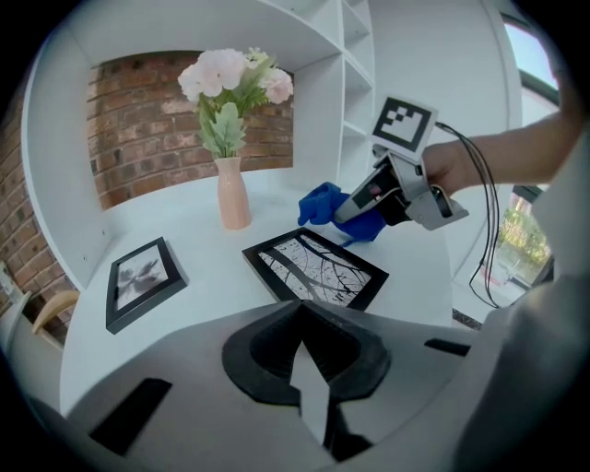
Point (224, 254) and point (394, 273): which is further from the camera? point (224, 254)
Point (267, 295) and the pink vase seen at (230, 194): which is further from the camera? the pink vase seen at (230, 194)
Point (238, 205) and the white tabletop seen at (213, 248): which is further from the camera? point (238, 205)
